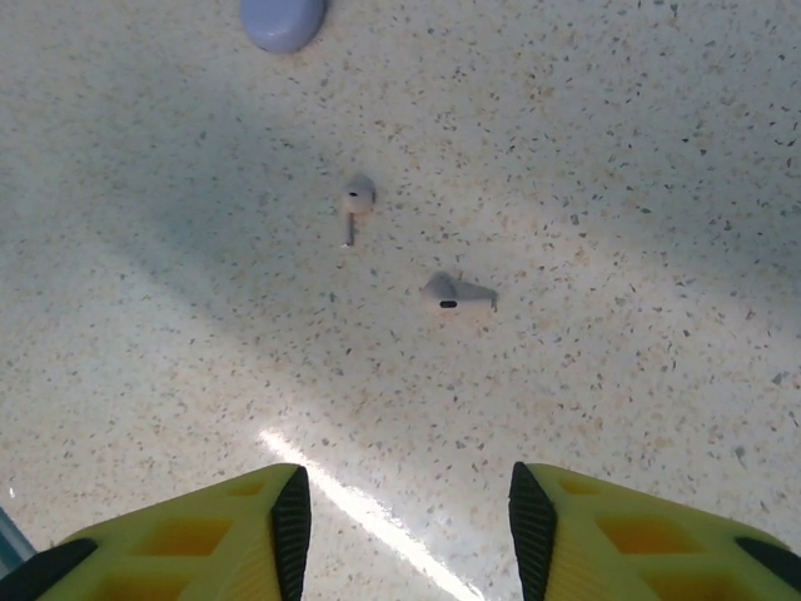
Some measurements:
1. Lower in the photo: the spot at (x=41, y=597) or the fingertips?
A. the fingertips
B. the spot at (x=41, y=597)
B.
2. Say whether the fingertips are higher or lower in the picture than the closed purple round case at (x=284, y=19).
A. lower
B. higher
A.
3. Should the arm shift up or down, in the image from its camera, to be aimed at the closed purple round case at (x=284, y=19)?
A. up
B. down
A.
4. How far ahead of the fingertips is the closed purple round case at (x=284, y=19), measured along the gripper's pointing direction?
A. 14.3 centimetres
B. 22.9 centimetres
B.
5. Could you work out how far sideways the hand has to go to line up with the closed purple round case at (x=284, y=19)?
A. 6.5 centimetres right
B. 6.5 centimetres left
B.
